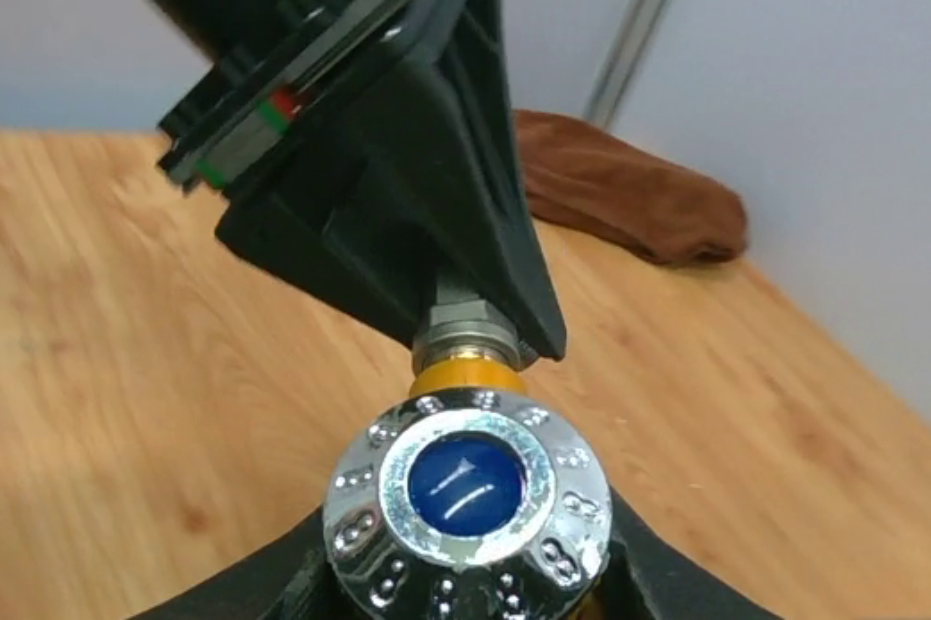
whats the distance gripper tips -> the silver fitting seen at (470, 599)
52 mm

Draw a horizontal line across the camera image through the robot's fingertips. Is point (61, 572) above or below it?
below

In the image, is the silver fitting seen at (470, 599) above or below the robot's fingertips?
below

